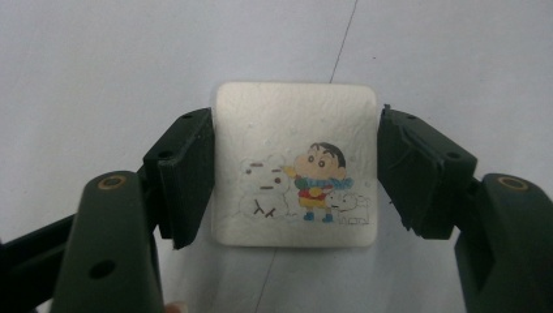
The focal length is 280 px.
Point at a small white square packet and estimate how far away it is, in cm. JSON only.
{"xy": [294, 192], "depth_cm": 8.8}
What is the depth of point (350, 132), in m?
0.091
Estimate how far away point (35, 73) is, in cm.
10.6
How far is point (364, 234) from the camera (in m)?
0.090
